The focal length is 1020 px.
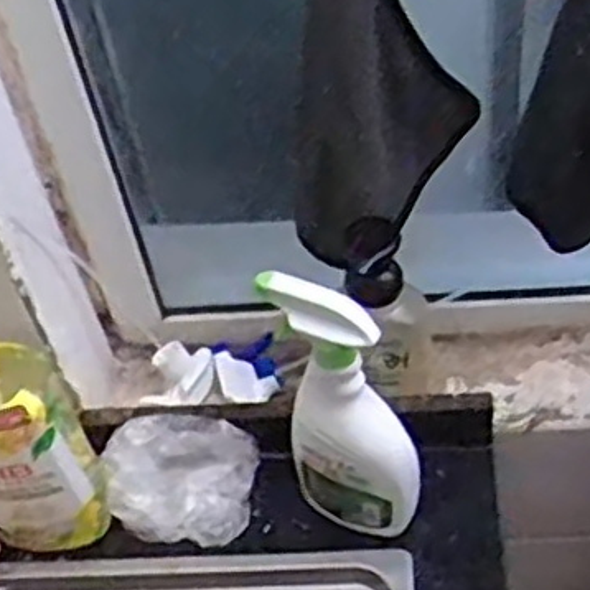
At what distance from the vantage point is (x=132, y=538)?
843 mm

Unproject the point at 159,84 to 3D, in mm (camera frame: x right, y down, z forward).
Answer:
(-113, -174, 869)

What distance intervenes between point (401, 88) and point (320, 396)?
233mm

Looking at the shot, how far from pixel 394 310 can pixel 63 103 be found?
29.9 centimetres

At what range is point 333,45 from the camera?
0.75 m

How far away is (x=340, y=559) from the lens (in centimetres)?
79.2

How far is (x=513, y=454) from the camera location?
0.87 metres

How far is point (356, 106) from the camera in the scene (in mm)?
780

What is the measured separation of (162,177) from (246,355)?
0.18 meters

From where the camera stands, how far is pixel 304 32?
755 mm

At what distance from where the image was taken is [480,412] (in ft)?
2.78

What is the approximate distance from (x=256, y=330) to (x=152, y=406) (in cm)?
13.0

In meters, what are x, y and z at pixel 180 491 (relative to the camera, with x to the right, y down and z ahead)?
(-0.095, 0.164, 0.847)

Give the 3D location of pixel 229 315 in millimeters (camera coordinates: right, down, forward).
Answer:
(-60, 19, 953)

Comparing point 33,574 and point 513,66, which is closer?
point 33,574

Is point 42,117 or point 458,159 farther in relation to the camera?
point 458,159

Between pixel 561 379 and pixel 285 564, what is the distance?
307mm

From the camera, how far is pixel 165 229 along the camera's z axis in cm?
102.3

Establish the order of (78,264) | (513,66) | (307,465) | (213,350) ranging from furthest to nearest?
(513,66) → (213,350) → (78,264) → (307,465)

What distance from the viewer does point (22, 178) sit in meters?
0.80

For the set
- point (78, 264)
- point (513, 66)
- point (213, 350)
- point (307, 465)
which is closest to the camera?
point (307, 465)

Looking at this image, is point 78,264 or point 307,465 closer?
point 307,465

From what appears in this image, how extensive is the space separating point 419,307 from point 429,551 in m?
0.23
